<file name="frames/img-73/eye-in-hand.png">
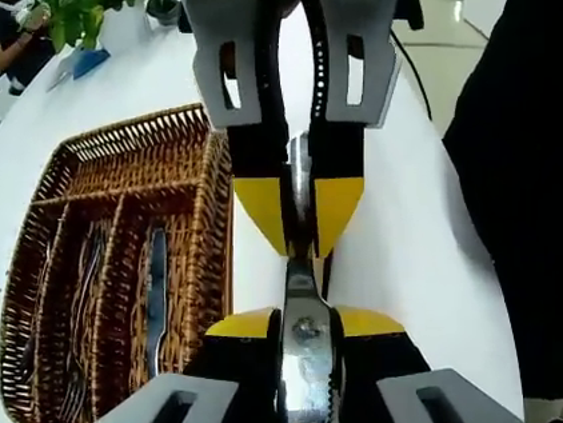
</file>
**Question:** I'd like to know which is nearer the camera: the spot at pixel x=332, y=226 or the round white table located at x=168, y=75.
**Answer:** the spot at pixel x=332, y=226

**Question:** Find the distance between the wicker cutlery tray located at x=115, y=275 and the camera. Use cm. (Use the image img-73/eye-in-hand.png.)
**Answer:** approximately 20.4 cm

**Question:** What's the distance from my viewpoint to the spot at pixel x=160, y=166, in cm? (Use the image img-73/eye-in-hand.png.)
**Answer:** approximately 28.8 cm

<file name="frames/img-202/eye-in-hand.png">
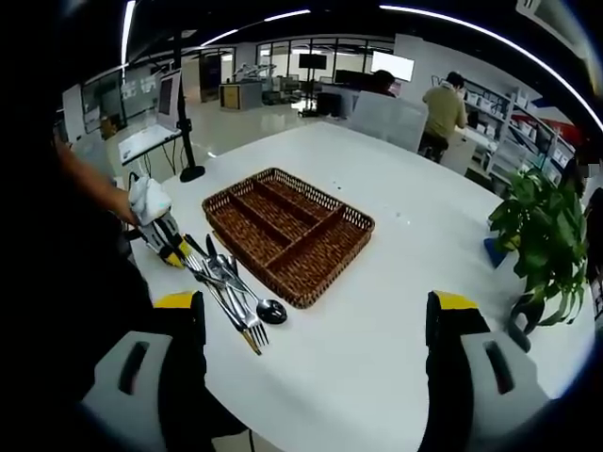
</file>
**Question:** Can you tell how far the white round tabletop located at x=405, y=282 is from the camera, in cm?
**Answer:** approximately 37.0 cm

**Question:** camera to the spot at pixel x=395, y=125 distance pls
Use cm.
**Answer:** approximately 100.0 cm

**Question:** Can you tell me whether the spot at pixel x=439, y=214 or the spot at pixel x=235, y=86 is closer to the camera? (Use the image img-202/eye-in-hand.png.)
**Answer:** the spot at pixel x=439, y=214

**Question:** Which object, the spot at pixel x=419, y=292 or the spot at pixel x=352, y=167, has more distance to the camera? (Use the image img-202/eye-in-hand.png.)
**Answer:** the spot at pixel x=352, y=167

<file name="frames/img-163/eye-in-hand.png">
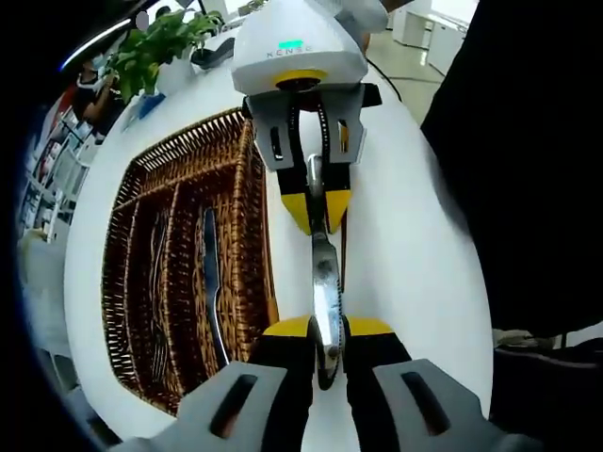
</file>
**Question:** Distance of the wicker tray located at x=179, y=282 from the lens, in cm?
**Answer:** approximately 16.1 cm

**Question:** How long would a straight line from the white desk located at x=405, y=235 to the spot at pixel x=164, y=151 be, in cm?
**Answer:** approximately 35.8 cm

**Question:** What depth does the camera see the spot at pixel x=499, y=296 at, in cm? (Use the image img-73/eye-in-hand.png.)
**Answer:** approximately 17.7 cm

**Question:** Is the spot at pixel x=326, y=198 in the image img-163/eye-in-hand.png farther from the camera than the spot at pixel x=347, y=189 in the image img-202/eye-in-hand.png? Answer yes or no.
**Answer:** no

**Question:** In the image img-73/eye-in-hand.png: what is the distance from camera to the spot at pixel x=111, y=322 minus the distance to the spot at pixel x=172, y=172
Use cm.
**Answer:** approximately -9.3 cm

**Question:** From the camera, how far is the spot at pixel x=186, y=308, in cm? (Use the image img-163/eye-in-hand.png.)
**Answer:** approximately 16.0 cm

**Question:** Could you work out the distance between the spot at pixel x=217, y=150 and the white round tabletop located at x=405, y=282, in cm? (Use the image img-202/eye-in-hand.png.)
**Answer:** approximately 313.0 cm

